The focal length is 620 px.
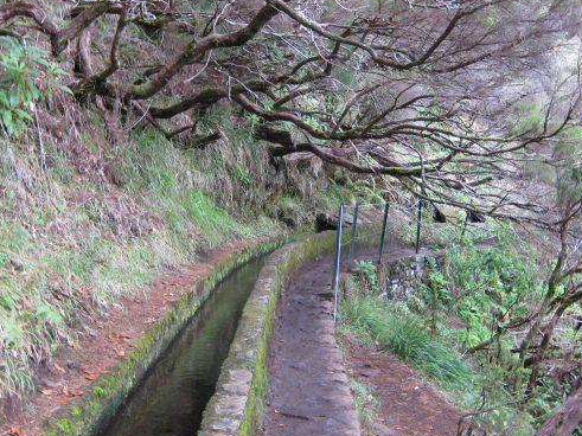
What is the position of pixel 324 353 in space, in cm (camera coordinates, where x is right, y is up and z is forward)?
(33, -137, 635)

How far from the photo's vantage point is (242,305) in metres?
8.53

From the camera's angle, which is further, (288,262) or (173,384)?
(288,262)

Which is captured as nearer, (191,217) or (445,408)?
(445,408)

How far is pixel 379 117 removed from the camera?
8200mm

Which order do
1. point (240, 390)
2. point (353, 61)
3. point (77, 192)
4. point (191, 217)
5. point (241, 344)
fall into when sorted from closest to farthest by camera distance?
1. point (240, 390)
2. point (241, 344)
3. point (77, 192)
4. point (353, 61)
5. point (191, 217)

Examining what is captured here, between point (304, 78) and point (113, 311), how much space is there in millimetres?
5448

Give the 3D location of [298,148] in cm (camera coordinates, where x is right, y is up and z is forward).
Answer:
(12, 122, 1080)

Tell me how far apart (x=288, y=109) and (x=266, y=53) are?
1.11 m

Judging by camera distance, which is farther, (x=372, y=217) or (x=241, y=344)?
(x=372, y=217)

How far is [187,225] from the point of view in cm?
978

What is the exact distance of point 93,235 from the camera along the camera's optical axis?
6945mm

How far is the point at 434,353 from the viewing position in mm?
7382

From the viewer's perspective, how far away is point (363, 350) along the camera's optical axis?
24.9 ft

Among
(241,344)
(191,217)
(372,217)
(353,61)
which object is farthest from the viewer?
(372,217)

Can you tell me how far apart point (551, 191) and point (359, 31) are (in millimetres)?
2744

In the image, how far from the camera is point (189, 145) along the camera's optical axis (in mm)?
11404

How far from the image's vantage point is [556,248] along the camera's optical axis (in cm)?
768

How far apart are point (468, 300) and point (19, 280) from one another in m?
7.14

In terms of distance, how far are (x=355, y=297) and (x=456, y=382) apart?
258cm

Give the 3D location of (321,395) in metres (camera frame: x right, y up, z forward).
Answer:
(0.26, -1.48, 5.27)

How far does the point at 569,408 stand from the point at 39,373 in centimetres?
352

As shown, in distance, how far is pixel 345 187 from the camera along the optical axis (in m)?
17.7
